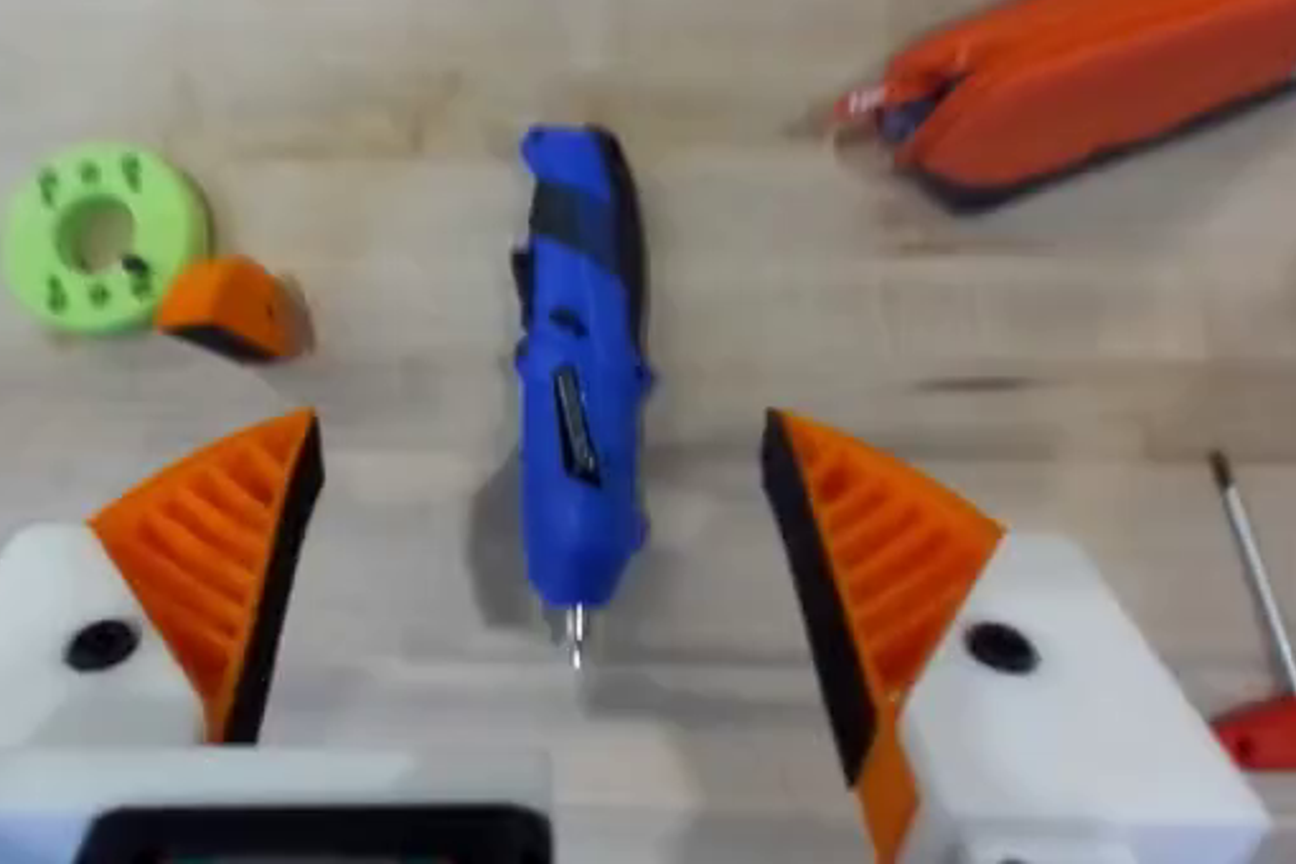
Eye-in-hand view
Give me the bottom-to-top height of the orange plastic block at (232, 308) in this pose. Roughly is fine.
9 centimeters
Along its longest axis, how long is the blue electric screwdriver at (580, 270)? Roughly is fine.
20 centimeters
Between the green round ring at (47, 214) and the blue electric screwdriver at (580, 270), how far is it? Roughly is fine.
24 centimeters
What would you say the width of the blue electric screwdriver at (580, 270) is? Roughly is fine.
5 centimeters
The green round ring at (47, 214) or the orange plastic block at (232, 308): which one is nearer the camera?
The orange plastic block
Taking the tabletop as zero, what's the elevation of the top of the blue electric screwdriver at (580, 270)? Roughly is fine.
4 centimeters
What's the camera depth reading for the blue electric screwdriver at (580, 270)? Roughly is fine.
38 centimeters
